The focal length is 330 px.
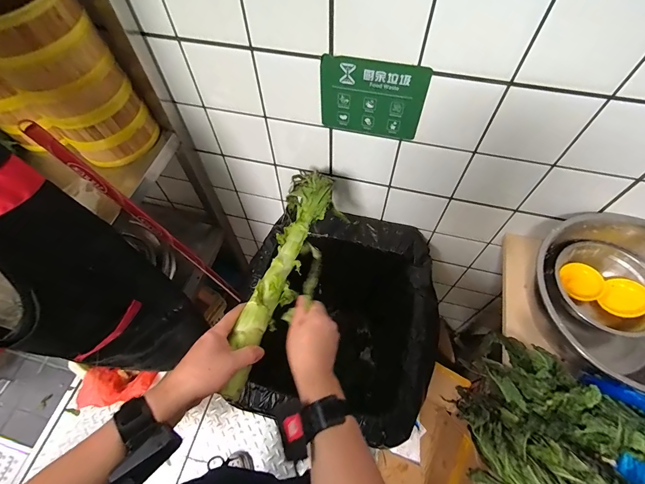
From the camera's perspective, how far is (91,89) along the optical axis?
594 mm

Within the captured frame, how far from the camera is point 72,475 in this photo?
1.121 feet

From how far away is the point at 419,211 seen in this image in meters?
0.857

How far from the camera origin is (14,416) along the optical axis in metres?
1.306

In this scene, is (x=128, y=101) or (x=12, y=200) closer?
(x=12, y=200)

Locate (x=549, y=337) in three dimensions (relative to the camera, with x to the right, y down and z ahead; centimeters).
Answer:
(47.3, 19.8, 67.9)

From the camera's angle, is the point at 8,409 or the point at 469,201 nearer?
the point at 469,201

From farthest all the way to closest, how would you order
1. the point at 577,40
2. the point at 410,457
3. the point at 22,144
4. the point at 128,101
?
the point at 410,457 > the point at 22,144 > the point at 128,101 > the point at 577,40

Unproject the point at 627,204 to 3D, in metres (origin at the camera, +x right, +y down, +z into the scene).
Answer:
(0.611, -0.076, 0.655)

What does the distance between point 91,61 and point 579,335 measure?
42.50 inches

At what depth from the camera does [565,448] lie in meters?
0.565

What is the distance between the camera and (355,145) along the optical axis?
0.726 m

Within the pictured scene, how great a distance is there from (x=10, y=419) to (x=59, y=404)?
0.172 m

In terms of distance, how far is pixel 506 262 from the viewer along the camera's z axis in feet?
2.643

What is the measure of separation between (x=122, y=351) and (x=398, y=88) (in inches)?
29.04

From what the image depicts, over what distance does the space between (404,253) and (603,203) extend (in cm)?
43.5

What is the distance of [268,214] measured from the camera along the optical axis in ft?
3.426

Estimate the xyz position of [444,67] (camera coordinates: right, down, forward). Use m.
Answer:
(0.201, -0.287, 0.536)

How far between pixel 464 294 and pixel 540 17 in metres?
0.891

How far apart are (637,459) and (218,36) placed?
3.477 ft

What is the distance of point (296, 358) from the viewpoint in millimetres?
485

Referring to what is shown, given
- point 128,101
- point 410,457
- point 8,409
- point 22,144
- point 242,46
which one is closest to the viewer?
point 242,46

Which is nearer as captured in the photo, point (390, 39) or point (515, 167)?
point (390, 39)
